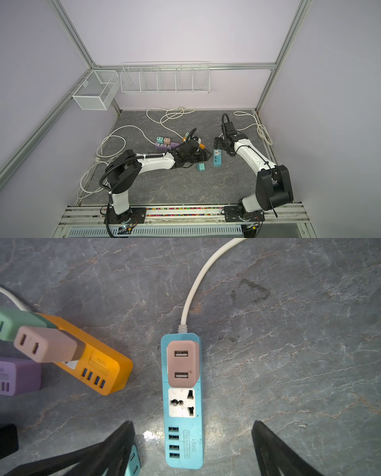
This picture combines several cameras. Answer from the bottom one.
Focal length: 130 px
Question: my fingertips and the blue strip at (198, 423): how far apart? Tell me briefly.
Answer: 7.6 centimetres from the fingertips.

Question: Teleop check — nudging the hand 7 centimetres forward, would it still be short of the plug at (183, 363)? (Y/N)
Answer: N

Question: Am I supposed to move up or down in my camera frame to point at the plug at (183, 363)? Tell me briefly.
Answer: Up, as the camera sees it.

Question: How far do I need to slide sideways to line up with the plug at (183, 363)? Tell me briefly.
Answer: Estimate: 0.7 centimetres left.

